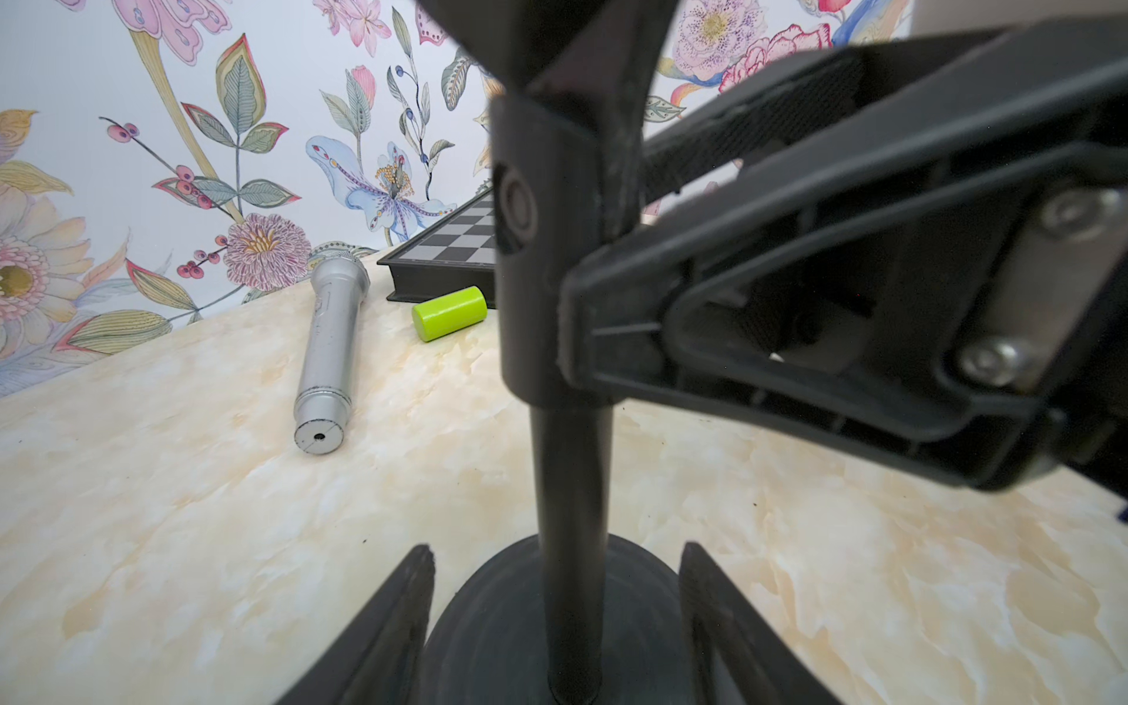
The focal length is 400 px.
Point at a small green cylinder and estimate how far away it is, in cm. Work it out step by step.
Pixel: (452, 312)
Opposite edges: (414, 325), (485, 302)
Apparent size = √((485 - 414)² + (325 - 302)²) = 75 px
Real size ≈ 6.1 cm
Distance = focal length · real size / apparent size = 400 · 6.1 / 75 = 32.5 cm
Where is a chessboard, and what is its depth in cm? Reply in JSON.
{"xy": [444, 260], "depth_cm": 38.6}
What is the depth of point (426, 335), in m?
0.33
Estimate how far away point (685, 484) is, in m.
0.21
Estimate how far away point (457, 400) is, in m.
0.27
